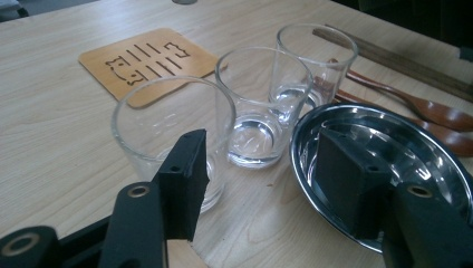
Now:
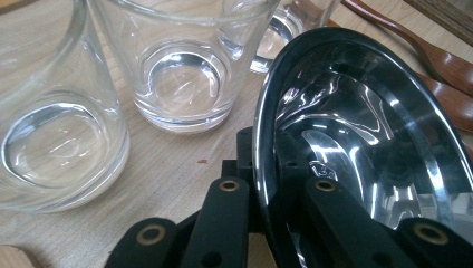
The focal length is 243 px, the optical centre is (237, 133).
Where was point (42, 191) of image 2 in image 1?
hidden
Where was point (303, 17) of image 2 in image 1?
[321, 90]
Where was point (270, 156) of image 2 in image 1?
[316, 169]
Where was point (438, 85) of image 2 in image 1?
[425, 124]
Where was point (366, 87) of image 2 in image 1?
[371, 130]
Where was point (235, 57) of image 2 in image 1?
[281, 119]
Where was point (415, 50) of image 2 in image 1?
[405, 102]
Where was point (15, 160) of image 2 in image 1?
hidden
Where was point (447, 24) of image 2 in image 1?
[428, 81]
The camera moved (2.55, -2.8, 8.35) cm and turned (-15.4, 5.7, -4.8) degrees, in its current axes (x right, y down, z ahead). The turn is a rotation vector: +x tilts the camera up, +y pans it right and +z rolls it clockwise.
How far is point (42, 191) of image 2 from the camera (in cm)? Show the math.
Match in image 1: hidden, so can't triangulate
Estimated depth ≈ 11.0 cm
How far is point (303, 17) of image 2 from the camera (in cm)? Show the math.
Match in image 1: (321, 90)
Lens distortion: small
Corrected for the turn = (321, 90) rotated by (15.4, -5.7, 4.8) degrees = (307, 27)
Parallax in y = 27 - 17 = 10 px
Pixels from centre = 27 - 133 = -106 px
Depth = (focal length · move down - pixels from centre · move ahead) / parallax = (243 · (-2.8) - (-106) · 8.35) / 10 = (-680.4 - (-885.1)) / 10 = 204.7 / 10 = 20.5 cm
